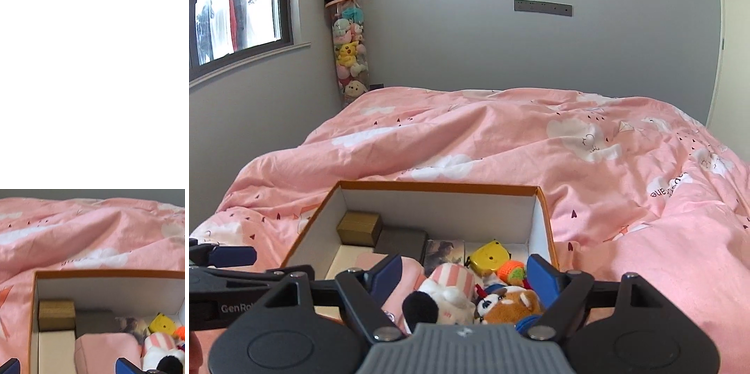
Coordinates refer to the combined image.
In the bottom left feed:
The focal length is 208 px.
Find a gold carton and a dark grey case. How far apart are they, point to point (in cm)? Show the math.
Gold carton: at (56, 314), depth ≈ 33.5 cm
Dark grey case: at (95, 319), depth ≈ 36.1 cm
Gap across the image ≈ 6.8 cm
Depth gap = 36.1 − 33.5 = 2.6 cm
Total distance = √(gap across the image² + depth gap²) = √(6.8² + 2.6²) = 7.3 cm
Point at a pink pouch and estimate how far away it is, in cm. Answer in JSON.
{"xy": [103, 363], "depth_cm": 26.4}
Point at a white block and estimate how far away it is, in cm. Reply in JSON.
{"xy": [56, 371], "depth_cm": 29.5}
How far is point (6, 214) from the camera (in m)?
0.782
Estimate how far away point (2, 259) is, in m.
0.452
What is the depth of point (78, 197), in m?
1.778
